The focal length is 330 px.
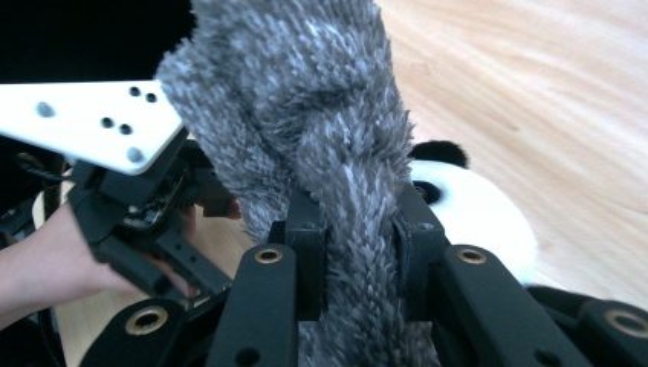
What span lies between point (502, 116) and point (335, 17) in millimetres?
244

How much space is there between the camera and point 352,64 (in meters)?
0.074

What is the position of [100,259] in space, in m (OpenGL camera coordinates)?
(-0.111, -0.038, -0.164)

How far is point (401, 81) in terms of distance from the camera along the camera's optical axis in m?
0.311

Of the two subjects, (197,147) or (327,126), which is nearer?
(327,126)

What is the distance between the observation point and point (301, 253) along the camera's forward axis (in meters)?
0.074

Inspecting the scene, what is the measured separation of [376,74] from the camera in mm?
78

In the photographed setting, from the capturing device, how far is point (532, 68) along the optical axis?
0.920ft

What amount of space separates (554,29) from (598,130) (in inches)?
4.22

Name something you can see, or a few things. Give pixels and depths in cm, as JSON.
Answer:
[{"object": "grey fuzzy cloth", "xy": [320, 136], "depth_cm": 7.9}]

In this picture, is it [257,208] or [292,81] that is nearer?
[292,81]

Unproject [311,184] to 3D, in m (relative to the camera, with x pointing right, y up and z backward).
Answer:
(-0.003, 0.000, -0.084)

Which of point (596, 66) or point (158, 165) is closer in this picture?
point (158, 165)

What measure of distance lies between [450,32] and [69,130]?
0.318m

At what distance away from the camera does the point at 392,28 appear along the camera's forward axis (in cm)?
34.2

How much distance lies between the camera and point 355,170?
0.079 m

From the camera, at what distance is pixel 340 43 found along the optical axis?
73 millimetres

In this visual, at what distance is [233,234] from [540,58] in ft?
0.999
